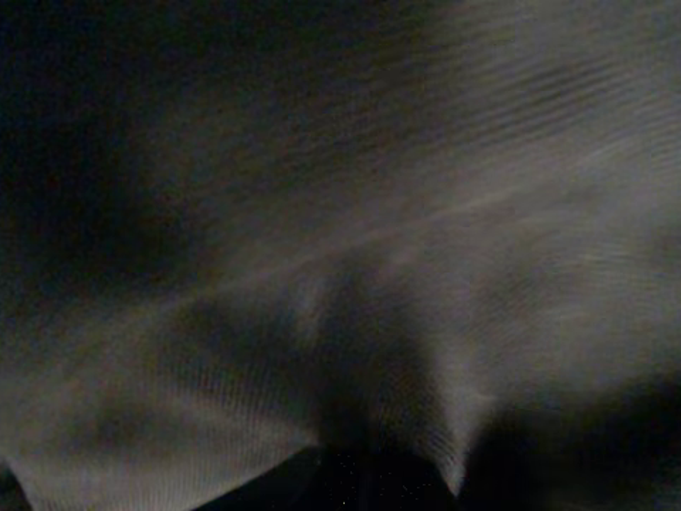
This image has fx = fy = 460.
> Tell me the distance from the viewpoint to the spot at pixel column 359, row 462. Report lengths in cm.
about 6.7 cm
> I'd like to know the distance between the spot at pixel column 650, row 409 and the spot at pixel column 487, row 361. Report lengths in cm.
about 3.1 cm
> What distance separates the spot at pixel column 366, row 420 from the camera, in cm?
about 8.0 cm
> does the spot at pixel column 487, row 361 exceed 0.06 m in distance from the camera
yep
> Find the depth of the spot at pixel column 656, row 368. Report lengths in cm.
about 7.3 cm
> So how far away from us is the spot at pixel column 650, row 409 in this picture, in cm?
about 7.7 cm
